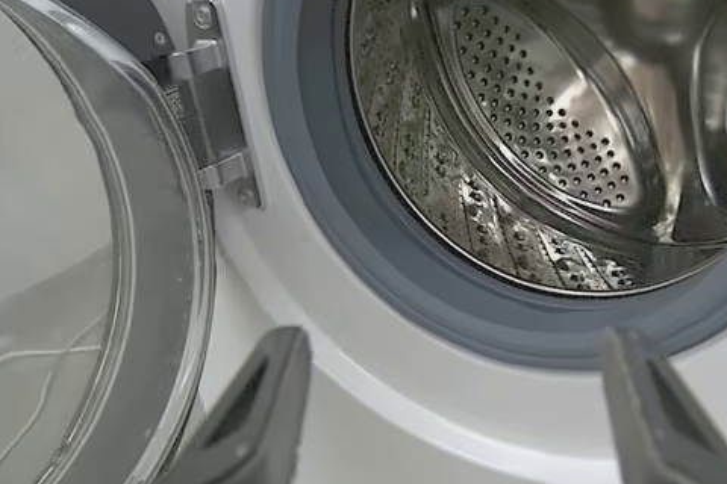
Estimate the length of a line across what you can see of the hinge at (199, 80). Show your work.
True size ≈ 11.4 cm
Endpoints: (186, 14), (222, 190)
Apparent size = √((222 - 186)² + (190 - 14)²) = 180 px
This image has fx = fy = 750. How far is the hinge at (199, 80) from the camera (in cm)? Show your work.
Depth = focal length × true size / apparent size = 750 × 11.4 / 180 = 47.5 cm
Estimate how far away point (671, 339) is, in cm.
43.3
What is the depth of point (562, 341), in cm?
47.1
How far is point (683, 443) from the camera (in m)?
0.089
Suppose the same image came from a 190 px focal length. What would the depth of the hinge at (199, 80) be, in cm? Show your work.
Depth = focal length × true size / apparent size = 190 × 11.4 / 180 = 12.0 cm
